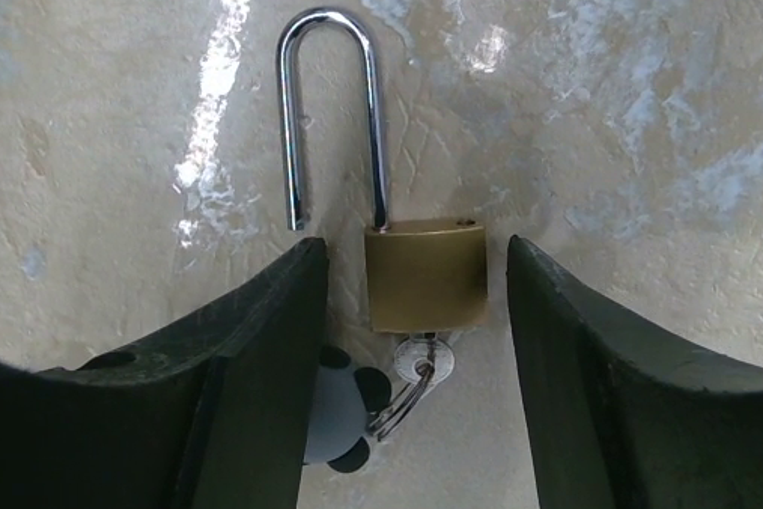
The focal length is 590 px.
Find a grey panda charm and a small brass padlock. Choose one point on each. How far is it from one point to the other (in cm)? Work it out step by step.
Grey panda charm: pixel (351, 395), depth: about 14.5 cm
Small brass padlock: pixel (425, 264), depth: about 14.3 cm
Difference across the image: about 3.7 cm
Depth difference = 14.5 - 14.3 = 0.2 cm
Total distance = sqrt(difference across the image^2 + depth difference^2) = sqrt(3.7^2 + 0.2^2) = 3.7 cm
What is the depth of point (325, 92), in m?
0.14
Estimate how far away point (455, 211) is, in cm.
15.2
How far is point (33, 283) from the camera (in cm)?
15.3
